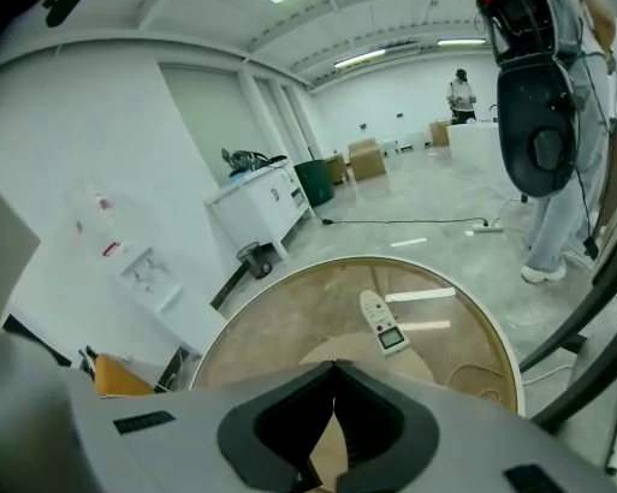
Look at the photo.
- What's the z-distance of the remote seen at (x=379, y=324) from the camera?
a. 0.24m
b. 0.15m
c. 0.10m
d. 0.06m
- a
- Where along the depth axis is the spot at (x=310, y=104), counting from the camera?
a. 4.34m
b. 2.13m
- a
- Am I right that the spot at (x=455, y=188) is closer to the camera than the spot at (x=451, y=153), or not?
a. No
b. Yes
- b
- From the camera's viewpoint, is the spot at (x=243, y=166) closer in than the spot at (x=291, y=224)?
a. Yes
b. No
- a
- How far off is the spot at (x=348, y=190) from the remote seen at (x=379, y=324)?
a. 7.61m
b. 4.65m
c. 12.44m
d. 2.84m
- d
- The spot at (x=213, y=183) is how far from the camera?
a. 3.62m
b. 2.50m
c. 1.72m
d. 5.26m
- c
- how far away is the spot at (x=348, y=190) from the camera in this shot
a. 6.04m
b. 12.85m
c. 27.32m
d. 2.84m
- d
